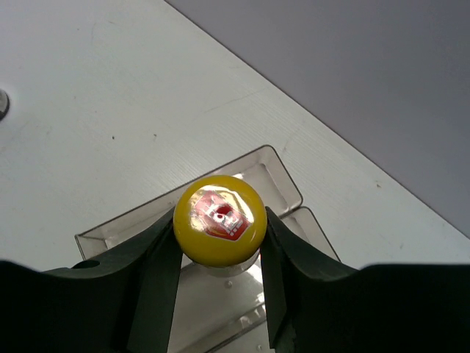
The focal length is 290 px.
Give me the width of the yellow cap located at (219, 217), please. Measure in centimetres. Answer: 4 cm.
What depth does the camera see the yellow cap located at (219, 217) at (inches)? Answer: 4 in.
